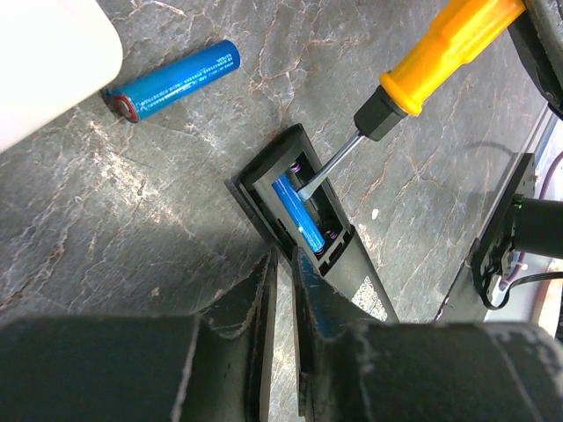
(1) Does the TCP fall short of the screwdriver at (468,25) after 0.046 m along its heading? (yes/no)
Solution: no
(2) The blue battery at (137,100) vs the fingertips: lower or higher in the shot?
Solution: higher
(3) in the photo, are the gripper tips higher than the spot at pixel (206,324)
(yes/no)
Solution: yes
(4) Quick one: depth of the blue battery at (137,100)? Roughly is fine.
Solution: approximately 0.10 m
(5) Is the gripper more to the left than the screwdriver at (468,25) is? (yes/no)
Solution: yes
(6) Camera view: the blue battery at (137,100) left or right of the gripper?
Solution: left
